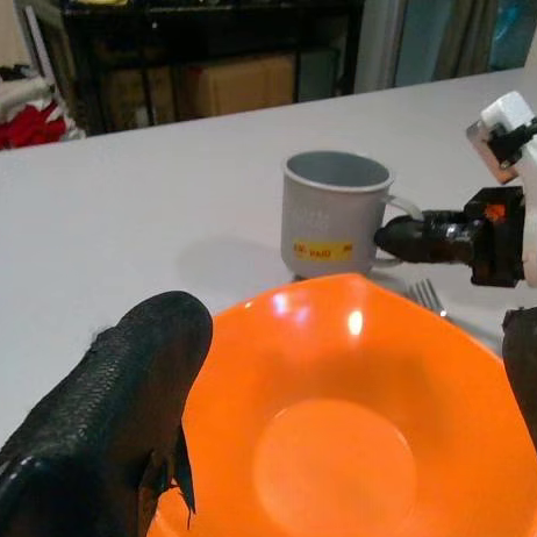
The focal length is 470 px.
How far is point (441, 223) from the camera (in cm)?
31.0
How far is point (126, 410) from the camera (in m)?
0.063
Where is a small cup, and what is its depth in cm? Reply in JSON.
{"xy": [335, 200], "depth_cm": 31.4}
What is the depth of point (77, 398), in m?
0.061
